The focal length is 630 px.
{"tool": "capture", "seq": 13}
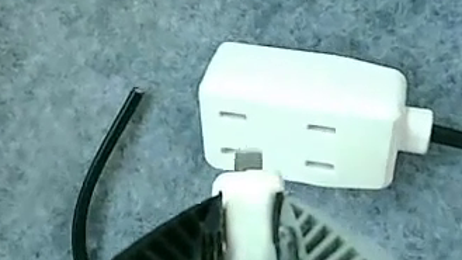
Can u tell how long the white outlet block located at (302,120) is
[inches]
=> It measures roughly 2.1 in.
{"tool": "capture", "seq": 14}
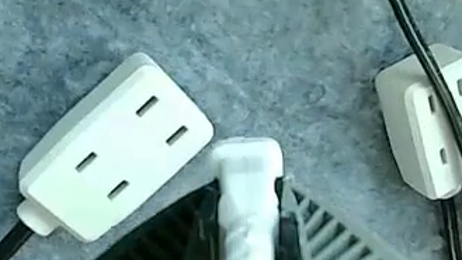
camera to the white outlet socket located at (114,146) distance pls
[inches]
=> 7.1 in, roughly.
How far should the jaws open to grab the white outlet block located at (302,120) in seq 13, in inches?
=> The white outlet block located at (302,120) in seq 13: about 1.2 in.
